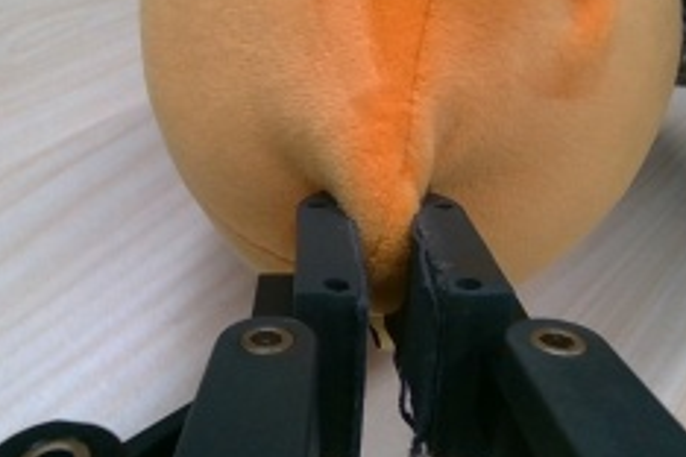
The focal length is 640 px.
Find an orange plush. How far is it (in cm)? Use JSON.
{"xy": [411, 13], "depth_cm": 8.7}
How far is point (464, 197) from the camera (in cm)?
10.1
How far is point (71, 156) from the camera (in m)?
0.20
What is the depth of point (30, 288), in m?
0.17
